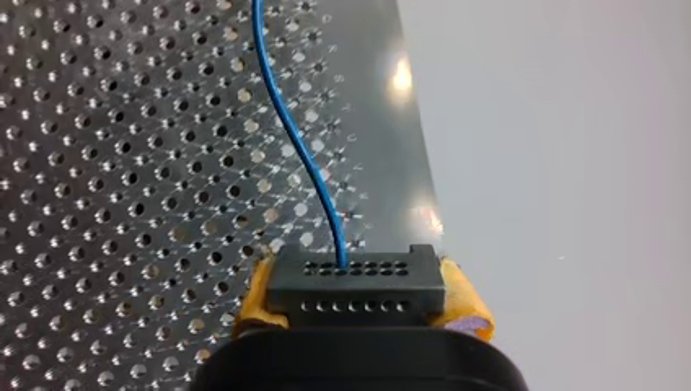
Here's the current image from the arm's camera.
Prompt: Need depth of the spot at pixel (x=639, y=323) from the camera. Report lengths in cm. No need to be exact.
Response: ~36 centimeters.

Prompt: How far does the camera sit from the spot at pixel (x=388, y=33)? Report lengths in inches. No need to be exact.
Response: ~13 inches.

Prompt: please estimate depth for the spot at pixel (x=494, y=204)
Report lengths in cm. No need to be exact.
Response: ~34 centimeters.

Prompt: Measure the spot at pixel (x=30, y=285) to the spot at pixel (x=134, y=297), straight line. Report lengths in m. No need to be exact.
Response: ~0.06 meters.

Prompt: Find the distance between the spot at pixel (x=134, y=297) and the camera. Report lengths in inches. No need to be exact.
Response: ~12 inches.

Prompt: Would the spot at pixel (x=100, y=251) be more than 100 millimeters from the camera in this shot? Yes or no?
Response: Yes.

